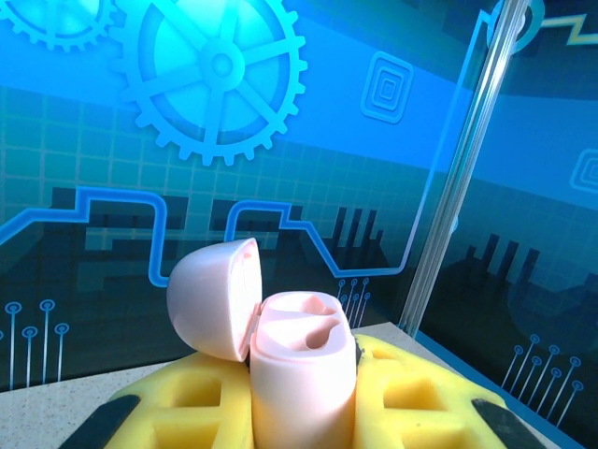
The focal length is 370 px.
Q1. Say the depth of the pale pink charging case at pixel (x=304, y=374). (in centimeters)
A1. 6.0 cm

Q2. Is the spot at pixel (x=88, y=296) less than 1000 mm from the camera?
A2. yes

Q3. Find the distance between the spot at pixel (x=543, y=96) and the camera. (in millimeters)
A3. 733 mm

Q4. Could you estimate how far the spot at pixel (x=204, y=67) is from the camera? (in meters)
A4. 0.508 m

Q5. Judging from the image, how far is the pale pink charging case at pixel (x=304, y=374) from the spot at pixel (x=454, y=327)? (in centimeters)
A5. 92.8 cm

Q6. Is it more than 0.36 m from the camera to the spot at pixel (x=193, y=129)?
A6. yes

